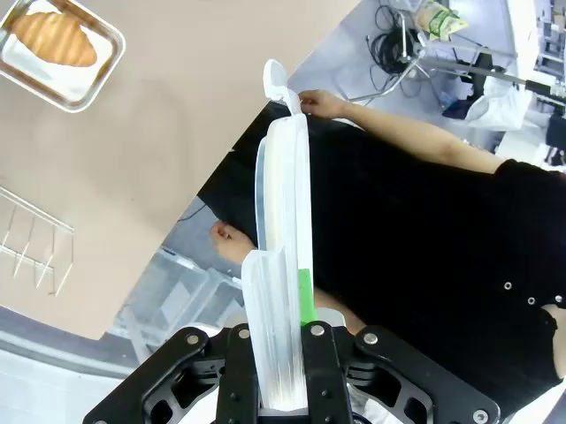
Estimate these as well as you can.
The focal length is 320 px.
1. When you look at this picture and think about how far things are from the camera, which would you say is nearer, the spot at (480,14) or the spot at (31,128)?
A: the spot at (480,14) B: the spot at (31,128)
B
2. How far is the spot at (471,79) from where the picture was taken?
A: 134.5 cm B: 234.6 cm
B
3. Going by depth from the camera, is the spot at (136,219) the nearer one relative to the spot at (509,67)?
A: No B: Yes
B
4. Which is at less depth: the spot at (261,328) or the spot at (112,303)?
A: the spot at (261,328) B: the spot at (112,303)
A
